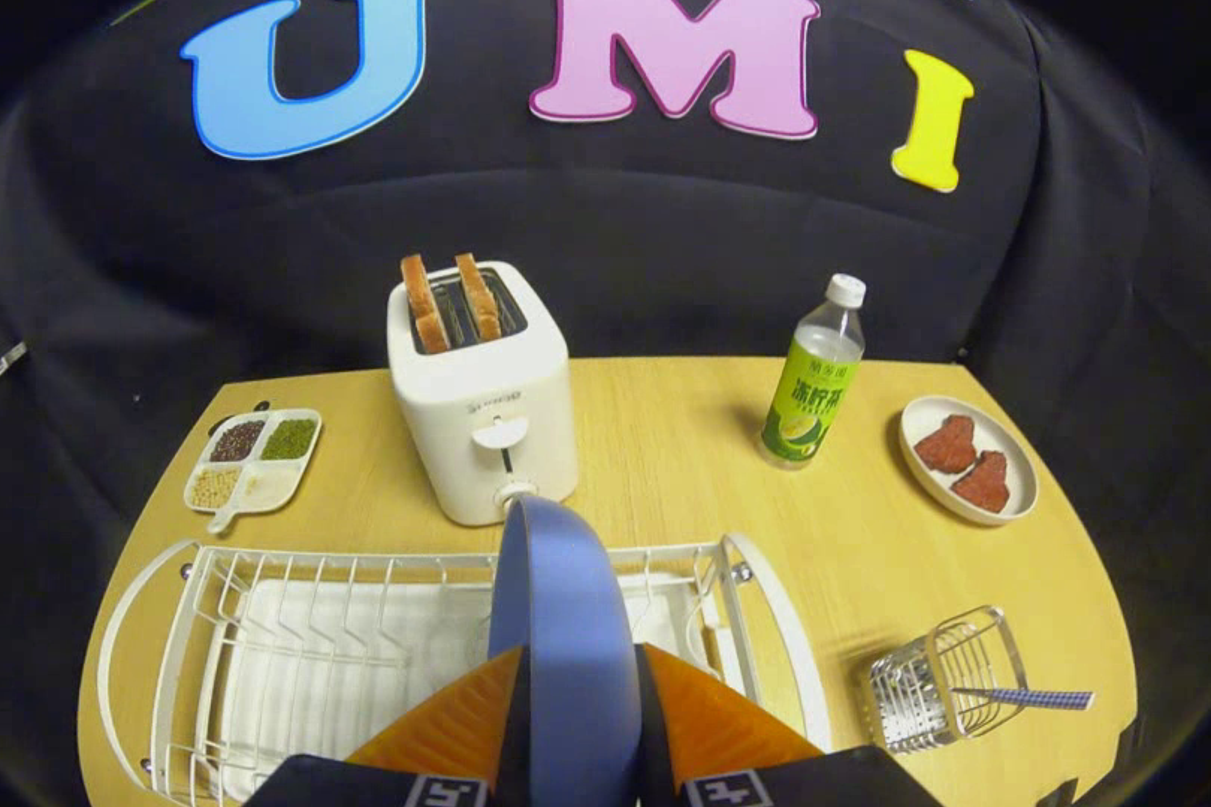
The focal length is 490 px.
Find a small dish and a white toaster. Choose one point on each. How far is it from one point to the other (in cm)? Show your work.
Small dish: pixel (929, 408), depth ≈ 50.6 cm
White toaster: pixel (485, 393), depth ≈ 30.0 cm
Difference across the image ≈ 49.3 cm
Depth difference = 50.6 - 30.0 = 20.6 cm
Distance = sqrt(difference across the image^2 + depth difference^2) = sqrt(49.3^2 + 20.6^2) = 53.4 cm
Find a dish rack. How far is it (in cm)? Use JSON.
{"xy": [317, 635], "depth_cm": 30.8}
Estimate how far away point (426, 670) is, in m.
0.300
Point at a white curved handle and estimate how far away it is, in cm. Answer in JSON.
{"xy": [796, 643], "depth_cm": 20.1}
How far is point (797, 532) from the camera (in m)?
0.409
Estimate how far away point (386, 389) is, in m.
0.541
